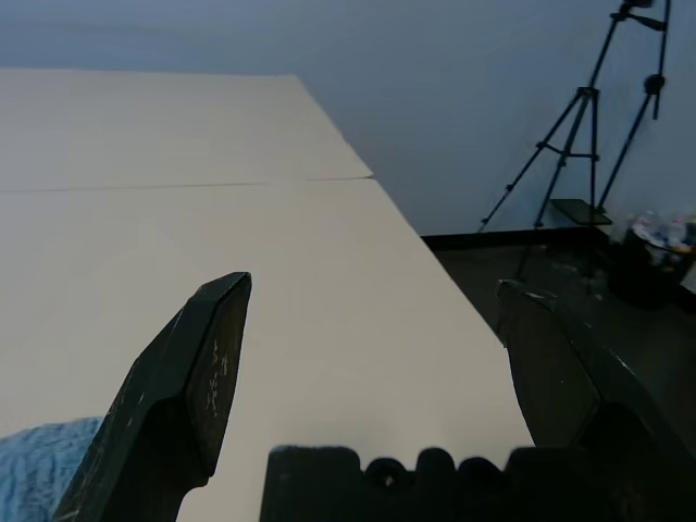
Depth reading at the spot at column 133, row 469?
~6.8 centimeters.
If you measured straight from the spot at column 549, row 452 to the spot at column 601, row 380 with a ruler, what would you get?
~2.2 centimeters.
Between the spot at column 157, row 390 and the spot at column 133, row 469, how far is it?
~1.4 centimeters.
what depth is the spot at column 157, row 390 at
~7.8 centimeters.
Is the spot at column 536, row 346 nearer the camera than the spot at column 601, row 380, or is it the reverse?
The spot at column 601, row 380.
What distance is there between the spot at column 207, row 447 and the spot at column 536, row 346?
~7.6 centimeters.
What is the depth value of the spot at column 555, row 311?
~9.5 centimeters.
If you measured from the camera, would the spot at column 549, row 452 or the spot at column 207, row 447 be closer?
The spot at column 549, row 452.
